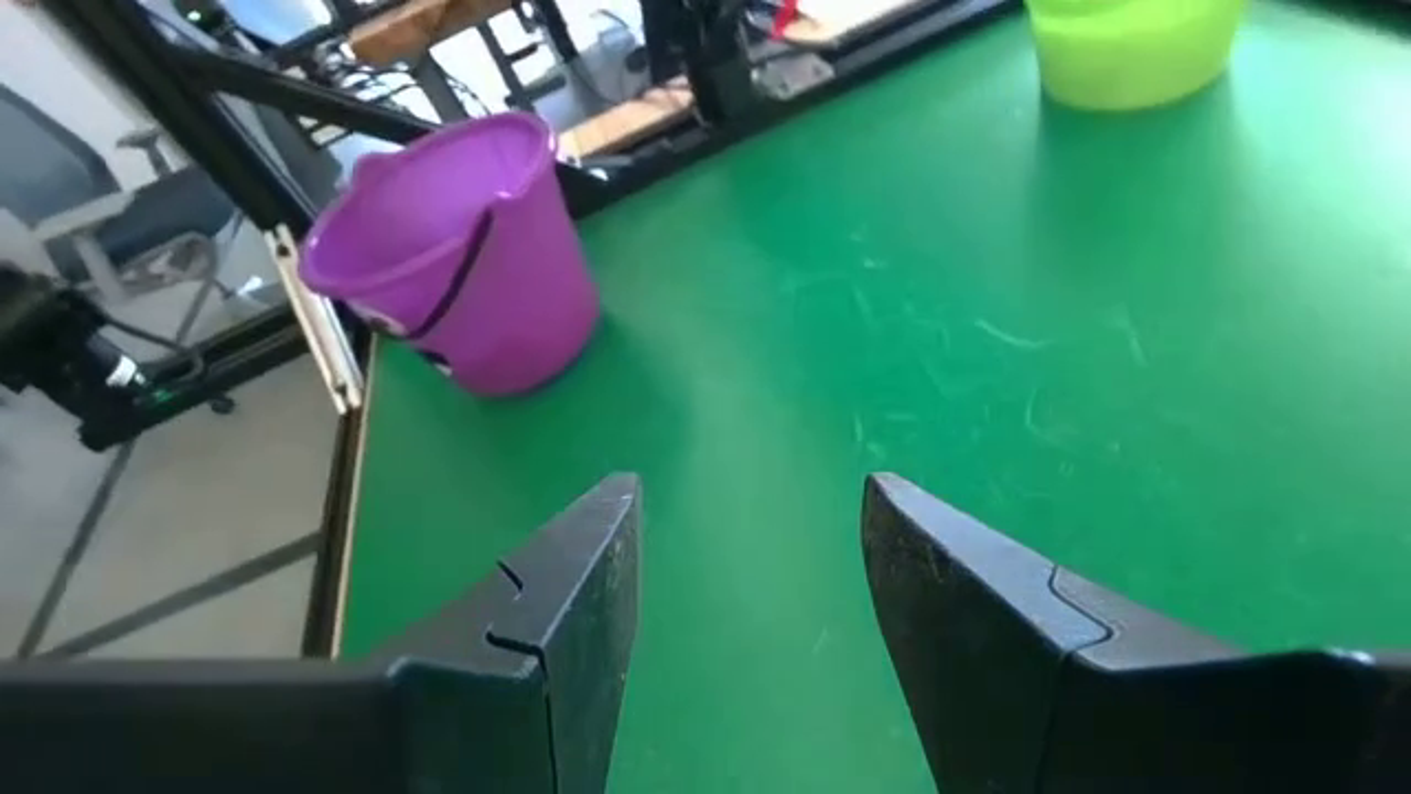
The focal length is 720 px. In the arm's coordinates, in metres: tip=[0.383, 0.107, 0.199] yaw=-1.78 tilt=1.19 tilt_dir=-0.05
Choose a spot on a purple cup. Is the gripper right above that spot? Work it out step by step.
Purple cup: at (453, 261)
Going straight down, the gripper lands: below the picture
Offset right in the picture ≈ -0.173 m
Offset up in the picture ≈ 0.247 m
Picture right, in the arm's axes = (cos(yaw), sin(yaw)) = (cos(-1.78), sin(-1.78)) = (-0.208, -0.978)
Picture up, in the arm's axes = (-sin(yaw), cos(yaw)) = (0.978, -0.208)
Move = offset right × picture right + offset up × picture up = -0.173 × (-0.208, -0.978) + 0.247 × (0.978, -0.208) = (0.278, 0.118) m
New position = tip + move = (0.383, 0.107) + (0.278, 0.118) = (0.661, 0.225) m
Length of the move = √(0.278² + 0.118²) = 0.302 m
Lined up (within 0.02 m)? 0.302 ≥ 0.02, so no
